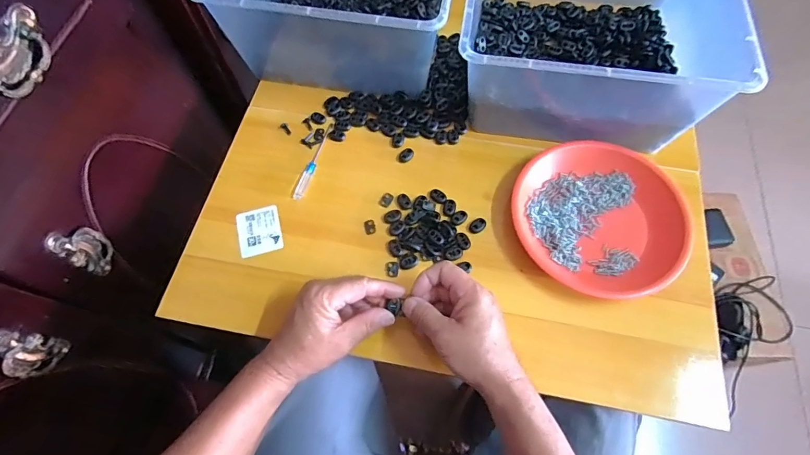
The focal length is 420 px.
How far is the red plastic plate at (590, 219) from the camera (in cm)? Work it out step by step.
Opposite edges: (511, 219), (692, 219)
Actual size ≈ 20.6 cm
Size in the image = 692 - 511 = 181 px
Distance = focal length · actual size / size in the image = 420 · 20.6 / 181 = 47.8 cm
